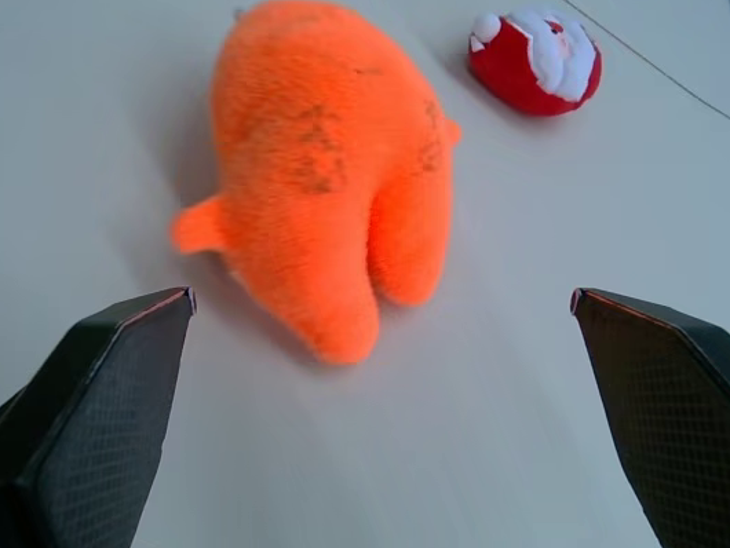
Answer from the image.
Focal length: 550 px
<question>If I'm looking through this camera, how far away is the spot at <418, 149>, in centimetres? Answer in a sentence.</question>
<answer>The distance from the camera to the spot at <418, 149> is 17 centimetres.</answer>
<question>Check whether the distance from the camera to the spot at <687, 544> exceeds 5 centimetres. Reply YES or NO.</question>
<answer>YES</answer>
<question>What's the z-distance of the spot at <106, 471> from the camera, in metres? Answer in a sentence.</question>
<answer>From the lens, the spot at <106, 471> is about 0.07 metres away.</answer>
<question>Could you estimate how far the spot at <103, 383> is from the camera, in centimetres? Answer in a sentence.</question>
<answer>Along the camera's viewing axis, the spot at <103, 383> is 7 centimetres out.</answer>
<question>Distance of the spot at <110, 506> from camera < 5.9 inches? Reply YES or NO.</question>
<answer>YES</answer>
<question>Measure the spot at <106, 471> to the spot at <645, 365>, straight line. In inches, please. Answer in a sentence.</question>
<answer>The direct distance between the spot at <106, 471> and the spot at <645, 365> works out to 3 inches.</answer>
